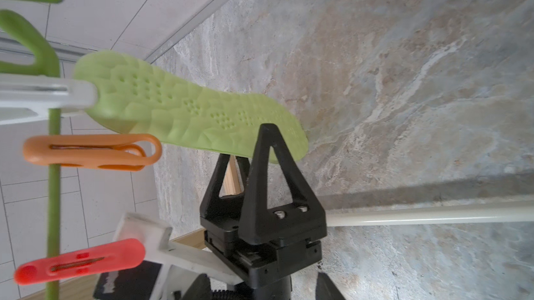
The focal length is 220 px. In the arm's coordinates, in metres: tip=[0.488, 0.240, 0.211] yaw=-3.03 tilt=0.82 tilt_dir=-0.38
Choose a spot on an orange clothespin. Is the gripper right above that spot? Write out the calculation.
Orange clothespin: pixel (90, 151)
Going straight down, the gripper lands at: (382, 196)
Gap right in the picture ≈ -0.081 m
Gap up in the picture ≈ 0.052 m
Picture right, in the arm's axes = (cos(yaw), sin(yaw)) = (cos(-3.03), sin(-3.03)) = (-0.994, -0.111)
Picture up, in the arm's axes = (-sin(yaw), cos(yaw)) = (0.111, -0.994)
Move = gap right · picture right + gap up · picture up = -0.081 · (-0.994, -0.111) + 0.052 · (0.111, -0.994) = (0.086, -0.043) m
New position = tip + move = (0.488, 0.240) + (0.086, -0.043) = (0.574, 0.197) m
Length of the move = √(0.086² + (-0.043)²) = 0.096 m
Lined up (within 0.02 m)? 0.096 ≥ 0.02, so no
